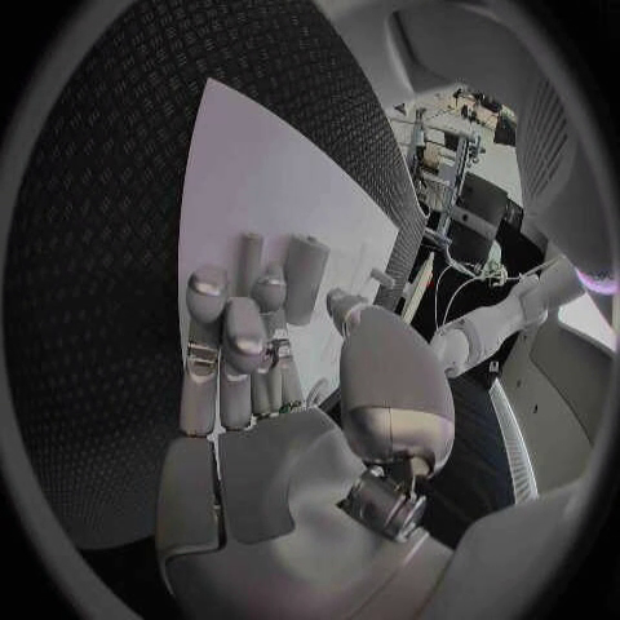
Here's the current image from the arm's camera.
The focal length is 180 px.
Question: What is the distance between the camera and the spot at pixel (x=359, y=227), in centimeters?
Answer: 20.9 cm

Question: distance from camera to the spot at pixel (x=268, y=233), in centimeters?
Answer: 12.4 cm

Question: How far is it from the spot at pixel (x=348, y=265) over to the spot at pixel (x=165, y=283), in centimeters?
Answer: 20.2 cm

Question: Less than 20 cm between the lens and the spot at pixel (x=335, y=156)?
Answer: yes

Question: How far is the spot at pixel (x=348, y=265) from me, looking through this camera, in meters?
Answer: 0.225 m

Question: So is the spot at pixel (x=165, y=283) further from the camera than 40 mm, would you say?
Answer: yes

